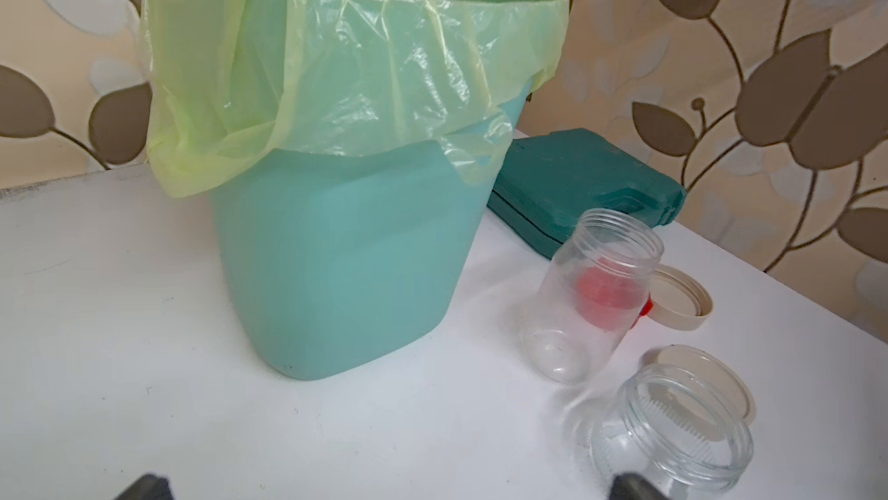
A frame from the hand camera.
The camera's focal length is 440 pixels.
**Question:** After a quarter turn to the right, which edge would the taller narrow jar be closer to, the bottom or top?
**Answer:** bottom

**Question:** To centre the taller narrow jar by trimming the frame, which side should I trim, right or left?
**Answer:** left

